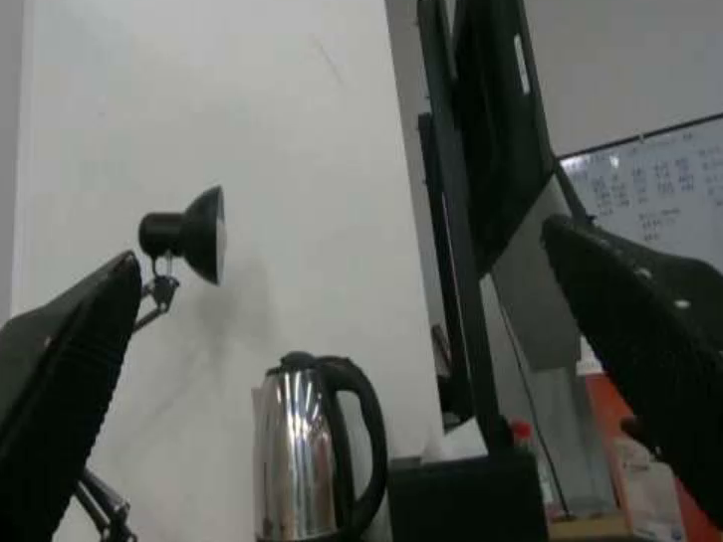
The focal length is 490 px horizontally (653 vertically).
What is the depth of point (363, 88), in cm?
85.6
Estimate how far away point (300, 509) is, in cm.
67.1
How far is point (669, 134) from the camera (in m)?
2.36
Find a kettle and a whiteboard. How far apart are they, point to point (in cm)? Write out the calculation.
Kettle: pixel (310, 511), depth ≈ 66.7 cm
Whiteboard: pixel (672, 191), depth ≈ 231.7 cm
Offset across the image ≈ 183.2 cm
Depth offset = 231.7 − 66.7 = 165.0 cm
Total distance = √(offset across the image² + depth offset²) = √(183.2² + 165.0²) = 246.6 cm
